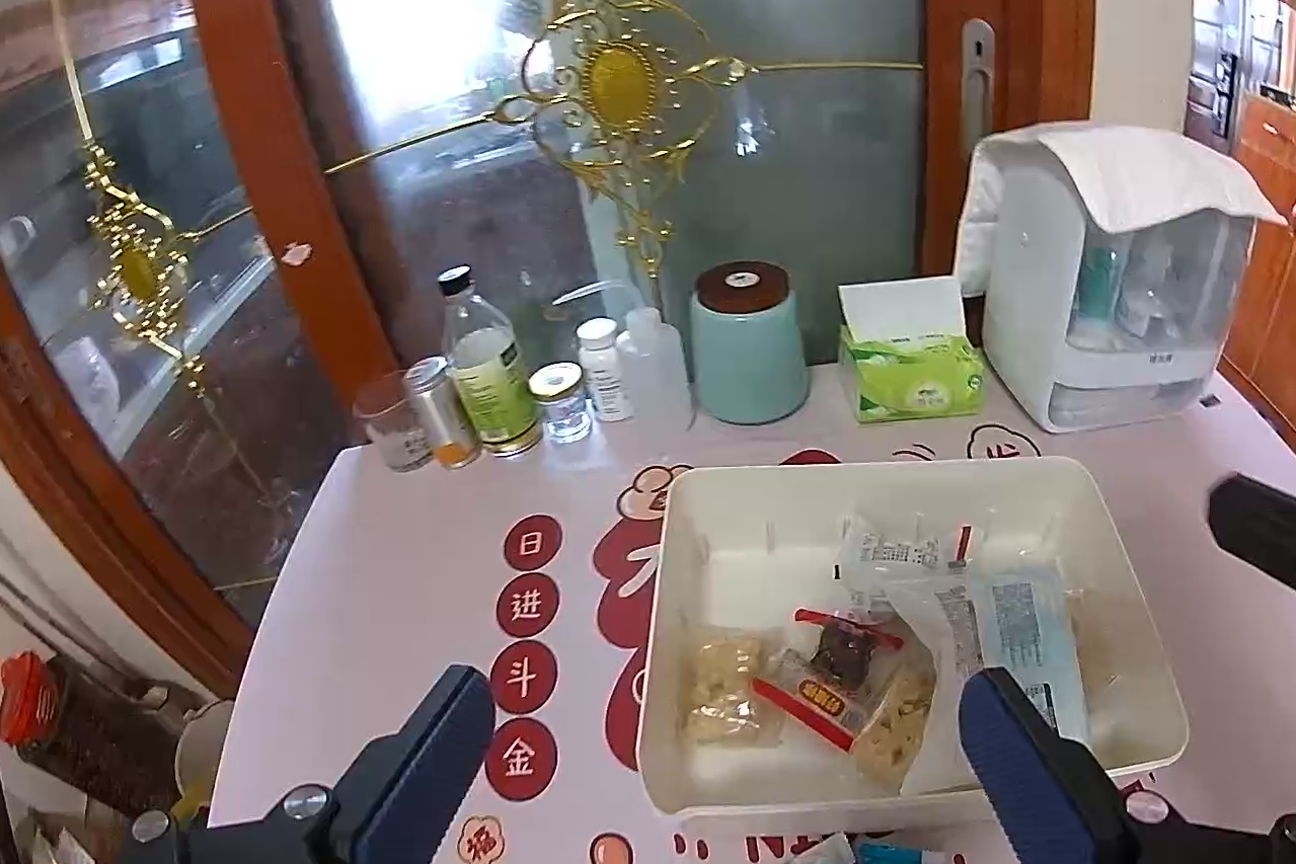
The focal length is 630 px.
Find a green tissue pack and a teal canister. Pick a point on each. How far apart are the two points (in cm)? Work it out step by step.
Green tissue pack: pixel (912, 360), depth ≈ 55.3 cm
Teal canister: pixel (743, 305), depth ≈ 52.6 cm
Difference across the image ≈ 16.4 cm
Depth difference = 55.3 − 52.6 = 2.7 cm
Distance = √(difference across the image² + depth difference²) = √(16.4² + 2.7²) = 16.6 cm
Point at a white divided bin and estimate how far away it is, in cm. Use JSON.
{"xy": [749, 538], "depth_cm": 48.5}
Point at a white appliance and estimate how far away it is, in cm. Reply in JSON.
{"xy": [1115, 305], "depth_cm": 46.6}
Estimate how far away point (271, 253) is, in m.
0.483
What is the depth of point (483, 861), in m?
0.337
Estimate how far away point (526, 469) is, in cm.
59.7
